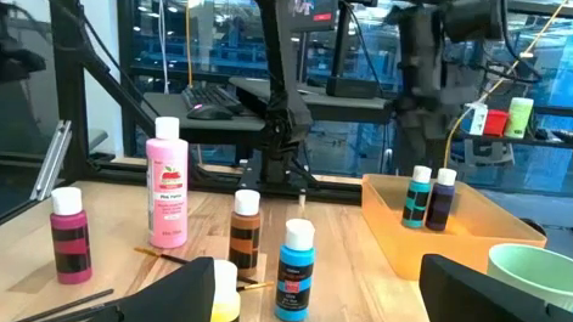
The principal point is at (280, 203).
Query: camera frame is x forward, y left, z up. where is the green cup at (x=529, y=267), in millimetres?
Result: (351, -218, -60)
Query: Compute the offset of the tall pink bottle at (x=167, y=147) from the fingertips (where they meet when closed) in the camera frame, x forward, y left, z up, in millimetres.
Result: (355, 152, 82)
